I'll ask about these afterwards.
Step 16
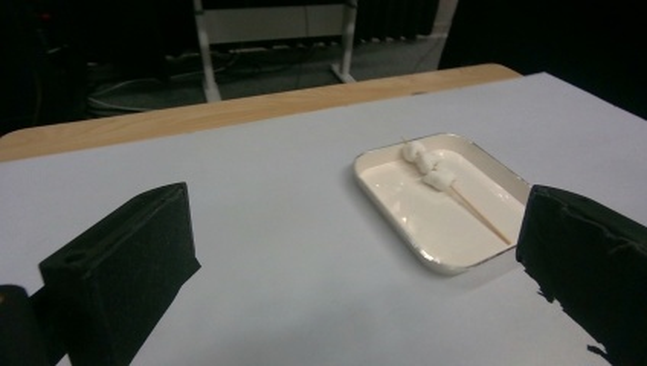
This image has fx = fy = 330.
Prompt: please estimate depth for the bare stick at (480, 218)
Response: 302 millimetres

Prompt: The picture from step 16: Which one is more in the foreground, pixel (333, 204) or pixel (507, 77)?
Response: pixel (333, 204)

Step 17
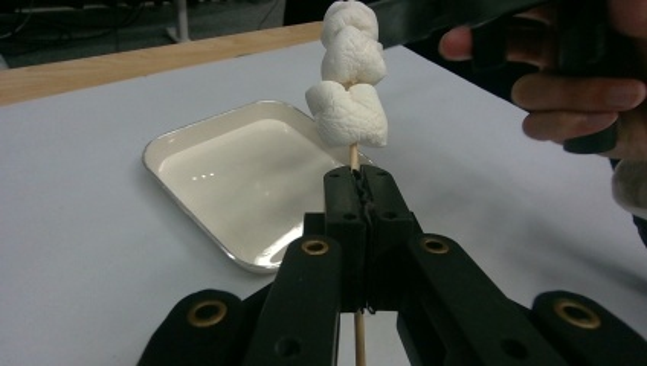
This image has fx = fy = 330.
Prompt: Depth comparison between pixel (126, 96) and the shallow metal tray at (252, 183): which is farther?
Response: pixel (126, 96)

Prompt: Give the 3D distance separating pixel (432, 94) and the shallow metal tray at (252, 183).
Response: 307 millimetres

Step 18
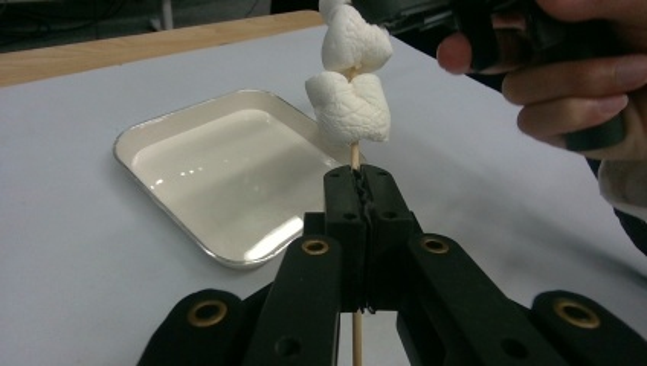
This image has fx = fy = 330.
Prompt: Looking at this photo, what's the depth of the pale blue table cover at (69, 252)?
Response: 190 millimetres

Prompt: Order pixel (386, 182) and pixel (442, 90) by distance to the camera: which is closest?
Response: pixel (386, 182)

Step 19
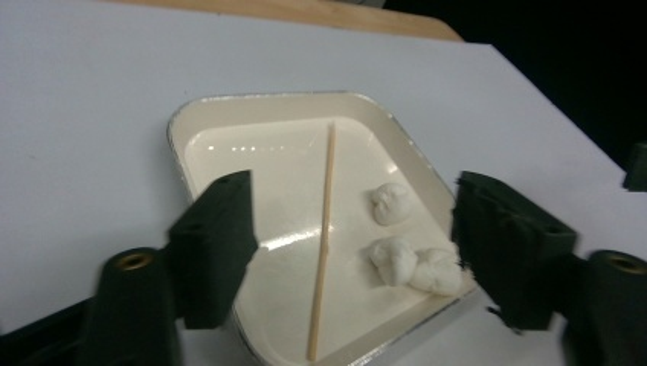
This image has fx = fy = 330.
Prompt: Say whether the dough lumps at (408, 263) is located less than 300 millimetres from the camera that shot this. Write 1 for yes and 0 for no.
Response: 1

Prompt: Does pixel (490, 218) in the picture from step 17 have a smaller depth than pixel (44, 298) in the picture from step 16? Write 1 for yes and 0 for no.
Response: 0

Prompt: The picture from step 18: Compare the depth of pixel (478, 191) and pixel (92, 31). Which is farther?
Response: pixel (92, 31)

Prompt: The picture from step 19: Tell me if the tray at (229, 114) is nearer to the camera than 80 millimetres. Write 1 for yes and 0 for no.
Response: 0

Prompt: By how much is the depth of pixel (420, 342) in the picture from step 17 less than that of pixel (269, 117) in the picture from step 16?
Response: 381 millimetres

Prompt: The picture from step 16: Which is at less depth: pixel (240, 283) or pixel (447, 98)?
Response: pixel (240, 283)

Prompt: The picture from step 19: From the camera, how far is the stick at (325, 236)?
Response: 177 millimetres

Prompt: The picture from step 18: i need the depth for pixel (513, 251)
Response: 267 millimetres

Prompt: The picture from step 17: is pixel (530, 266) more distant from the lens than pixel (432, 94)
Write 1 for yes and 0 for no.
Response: 0

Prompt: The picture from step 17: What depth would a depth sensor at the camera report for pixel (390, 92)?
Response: 434 millimetres

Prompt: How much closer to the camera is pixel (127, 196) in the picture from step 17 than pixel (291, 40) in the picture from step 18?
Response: 219 millimetres

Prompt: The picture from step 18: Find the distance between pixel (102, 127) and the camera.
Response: 265 millimetres

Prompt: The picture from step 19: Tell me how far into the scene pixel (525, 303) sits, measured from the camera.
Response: 66 millimetres

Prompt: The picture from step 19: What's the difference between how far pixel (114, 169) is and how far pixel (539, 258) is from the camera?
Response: 94 millimetres

